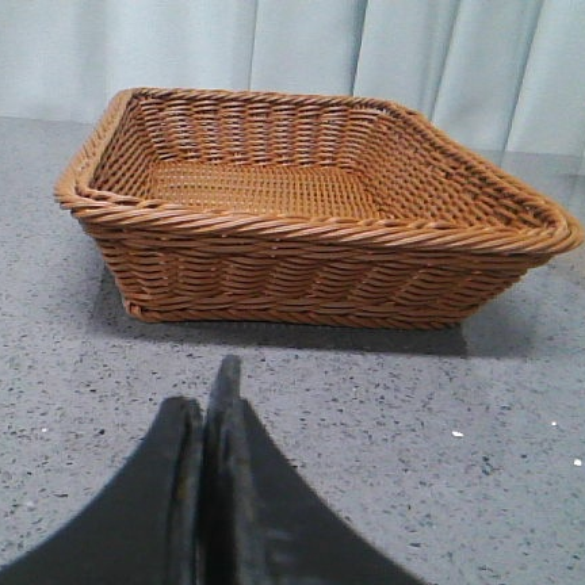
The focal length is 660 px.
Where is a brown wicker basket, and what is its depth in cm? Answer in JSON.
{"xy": [306, 203], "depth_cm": 49.0}
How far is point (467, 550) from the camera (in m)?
0.208
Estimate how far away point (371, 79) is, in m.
0.734
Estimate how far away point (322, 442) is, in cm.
25.1
